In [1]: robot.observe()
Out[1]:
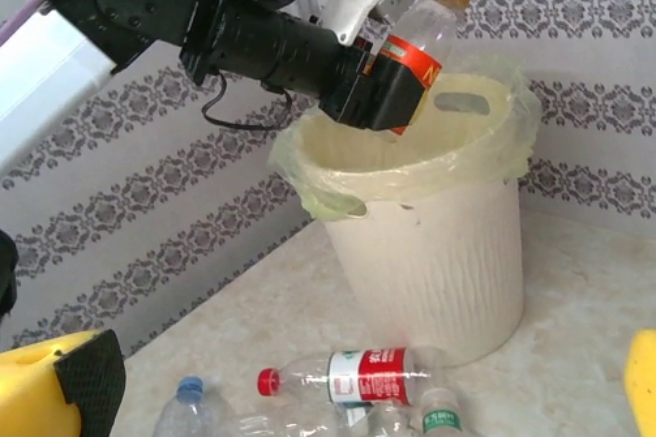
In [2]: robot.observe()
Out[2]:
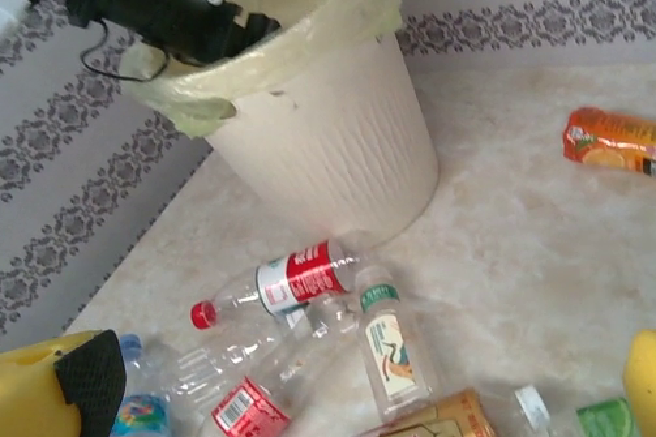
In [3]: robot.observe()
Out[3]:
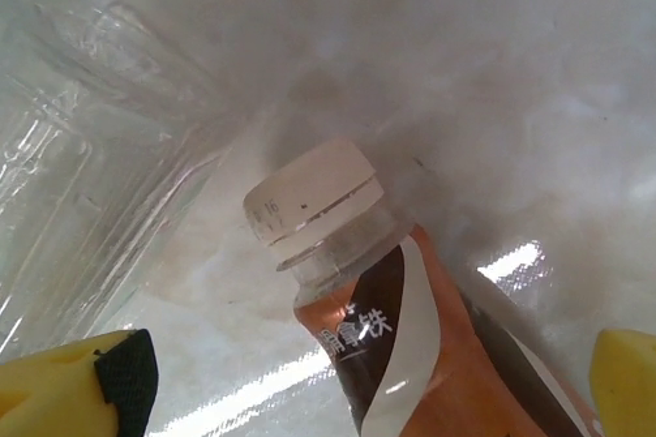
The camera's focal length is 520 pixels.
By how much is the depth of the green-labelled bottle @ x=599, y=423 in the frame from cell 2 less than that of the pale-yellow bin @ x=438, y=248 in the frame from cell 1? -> 17.9 cm.
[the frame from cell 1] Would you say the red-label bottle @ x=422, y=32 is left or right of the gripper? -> Right.
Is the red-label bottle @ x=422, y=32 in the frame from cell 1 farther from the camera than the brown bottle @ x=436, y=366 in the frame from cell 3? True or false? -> True.
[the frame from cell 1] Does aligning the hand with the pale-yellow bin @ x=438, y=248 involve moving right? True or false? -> True.
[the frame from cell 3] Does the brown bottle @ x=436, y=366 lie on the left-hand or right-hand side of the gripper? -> Right.
